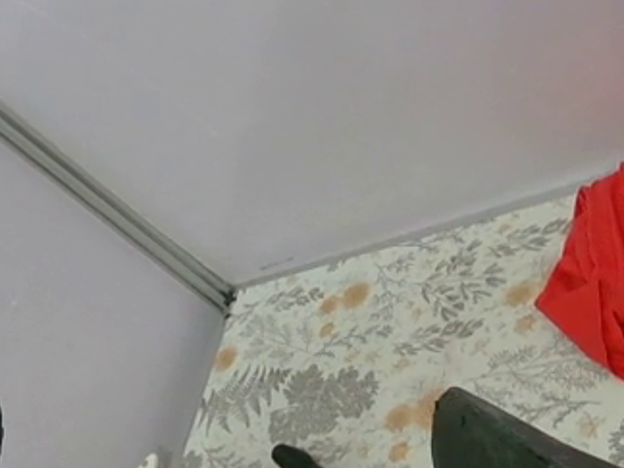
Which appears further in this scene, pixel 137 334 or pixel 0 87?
pixel 137 334

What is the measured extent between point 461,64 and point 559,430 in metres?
0.34

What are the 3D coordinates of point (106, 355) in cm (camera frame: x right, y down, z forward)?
(-27.4, 16.1, 97.5)

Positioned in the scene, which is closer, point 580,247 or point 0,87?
point 580,247

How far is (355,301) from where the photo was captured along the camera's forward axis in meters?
0.93

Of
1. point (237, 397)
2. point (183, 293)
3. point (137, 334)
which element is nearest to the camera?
point (237, 397)

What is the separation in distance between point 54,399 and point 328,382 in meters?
0.34

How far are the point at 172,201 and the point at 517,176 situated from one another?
437mm

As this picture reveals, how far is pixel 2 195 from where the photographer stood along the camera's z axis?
91.7 centimetres

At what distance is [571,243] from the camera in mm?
741

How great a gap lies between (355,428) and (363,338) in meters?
0.12

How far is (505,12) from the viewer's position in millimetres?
694

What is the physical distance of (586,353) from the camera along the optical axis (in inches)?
26.29

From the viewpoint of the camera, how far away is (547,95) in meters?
0.75

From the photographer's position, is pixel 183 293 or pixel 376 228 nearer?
pixel 376 228

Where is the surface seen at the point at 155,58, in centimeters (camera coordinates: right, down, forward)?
(-17.0, -18.7, 81.8)

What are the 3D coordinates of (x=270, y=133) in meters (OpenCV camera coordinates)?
(-0.049, -0.112, 0.871)

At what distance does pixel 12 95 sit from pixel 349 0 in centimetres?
45.1

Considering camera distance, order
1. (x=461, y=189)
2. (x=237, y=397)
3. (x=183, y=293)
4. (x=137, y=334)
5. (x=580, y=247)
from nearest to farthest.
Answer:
(x=580, y=247) < (x=461, y=189) < (x=237, y=397) < (x=137, y=334) < (x=183, y=293)

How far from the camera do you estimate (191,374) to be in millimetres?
1075

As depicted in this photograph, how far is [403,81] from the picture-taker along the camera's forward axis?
77.5 cm

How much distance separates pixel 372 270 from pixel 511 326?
226mm

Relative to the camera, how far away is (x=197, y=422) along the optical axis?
97.1 cm
